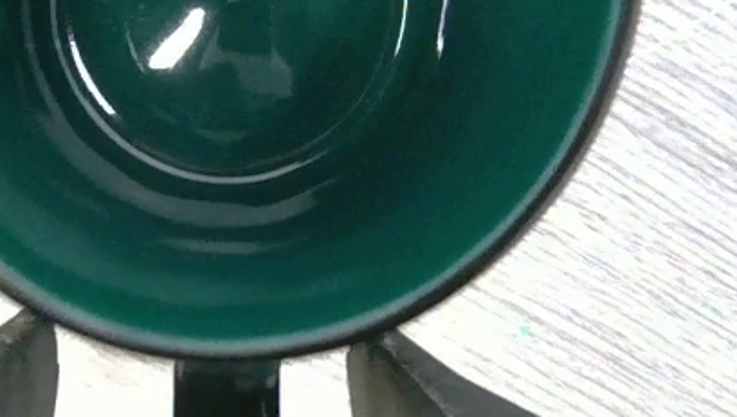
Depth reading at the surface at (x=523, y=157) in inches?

4.0

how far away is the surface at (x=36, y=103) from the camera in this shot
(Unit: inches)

5.0

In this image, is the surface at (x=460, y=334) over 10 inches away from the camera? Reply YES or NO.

NO

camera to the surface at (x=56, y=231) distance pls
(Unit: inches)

3.9

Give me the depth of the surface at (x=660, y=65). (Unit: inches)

7.5

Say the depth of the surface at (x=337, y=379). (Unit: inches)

7.7

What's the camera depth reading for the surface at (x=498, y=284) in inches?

7.7

